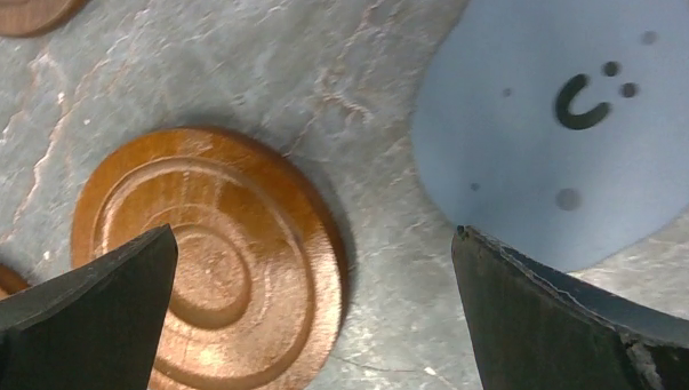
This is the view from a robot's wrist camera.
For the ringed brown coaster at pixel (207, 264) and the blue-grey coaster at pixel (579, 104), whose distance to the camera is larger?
ringed brown coaster

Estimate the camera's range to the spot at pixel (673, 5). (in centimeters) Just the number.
13.1

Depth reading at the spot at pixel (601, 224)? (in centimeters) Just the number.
14.8

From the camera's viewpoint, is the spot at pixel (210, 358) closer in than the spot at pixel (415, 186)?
No.

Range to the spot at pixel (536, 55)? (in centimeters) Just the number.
14.0

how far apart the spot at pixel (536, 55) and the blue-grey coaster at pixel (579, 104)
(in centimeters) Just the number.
1.8

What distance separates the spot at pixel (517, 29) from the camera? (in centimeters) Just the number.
14.0

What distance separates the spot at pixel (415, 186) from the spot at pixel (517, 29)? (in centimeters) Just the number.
5.5

